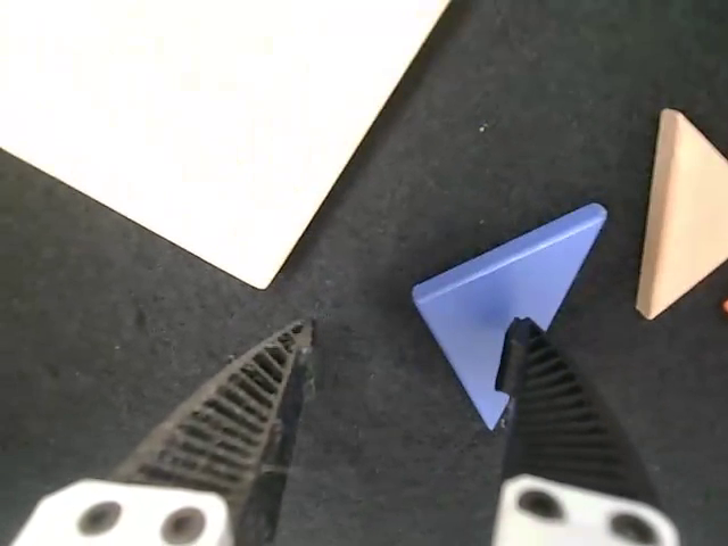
The violet triangle located at (502, 303) sits 0.13 metres from the camera.
The depth of pixel (438, 490) is 0.16 metres.
The estimated depth of pixel (323, 187) from the camera is 0.12 metres.
The distance of pixel (332, 373) from the violet triangle located at (502, 303) is about 0.05 metres.
Pixel (127, 120) lies at a distance from pixel (438, 490) of about 0.13 metres.
The estimated distance from pixel (499, 47) to pixel (400, 102) is 0.02 metres.
When pixel (499, 47) and pixel (332, 373) are compared by camera distance, the farther is pixel (332, 373).
Along the camera's viewing axis, pixel (400, 102) is 0.11 metres out.
